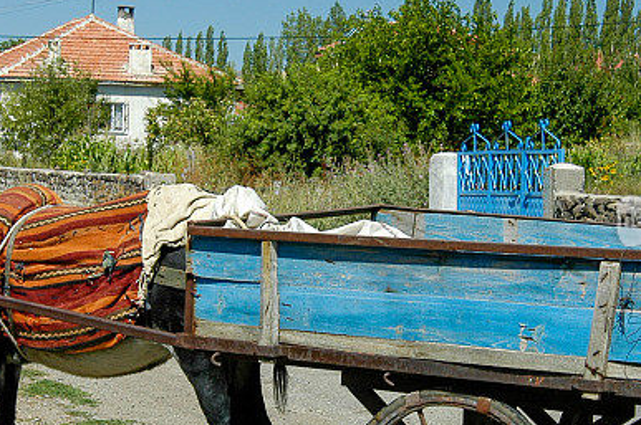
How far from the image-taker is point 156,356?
234 inches

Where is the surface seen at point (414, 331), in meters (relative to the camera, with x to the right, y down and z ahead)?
(0.39, 0.49, 4.80)

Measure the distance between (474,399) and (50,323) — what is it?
93.8 inches

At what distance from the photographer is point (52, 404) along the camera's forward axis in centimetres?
948

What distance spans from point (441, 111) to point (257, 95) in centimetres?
422

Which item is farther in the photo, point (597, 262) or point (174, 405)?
point (174, 405)

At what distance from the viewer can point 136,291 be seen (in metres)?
5.72

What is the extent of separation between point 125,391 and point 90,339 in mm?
4420

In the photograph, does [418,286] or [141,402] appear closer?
[418,286]

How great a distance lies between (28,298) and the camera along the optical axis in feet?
19.8

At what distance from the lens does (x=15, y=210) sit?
621cm

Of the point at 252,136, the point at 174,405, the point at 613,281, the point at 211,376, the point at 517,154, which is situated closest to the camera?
the point at 613,281

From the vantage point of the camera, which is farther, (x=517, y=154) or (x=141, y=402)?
(x=517, y=154)

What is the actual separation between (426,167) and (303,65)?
5063 millimetres

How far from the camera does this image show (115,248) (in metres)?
5.79

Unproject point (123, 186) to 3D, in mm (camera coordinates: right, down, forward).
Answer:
(-3929, -528, 23070)

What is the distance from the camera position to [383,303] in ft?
15.9

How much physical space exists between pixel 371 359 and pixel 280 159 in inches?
758

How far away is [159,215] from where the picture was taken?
18.7ft

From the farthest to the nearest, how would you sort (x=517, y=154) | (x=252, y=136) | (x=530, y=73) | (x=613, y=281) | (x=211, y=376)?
(x=530, y=73) > (x=252, y=136) > (x=517, y=154) > (x=211, y=376) > (x=613, y=281)

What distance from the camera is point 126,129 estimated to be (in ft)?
174

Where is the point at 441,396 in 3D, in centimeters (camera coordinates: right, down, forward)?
(50, 76, 476)

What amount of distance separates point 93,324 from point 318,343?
1.28 metres
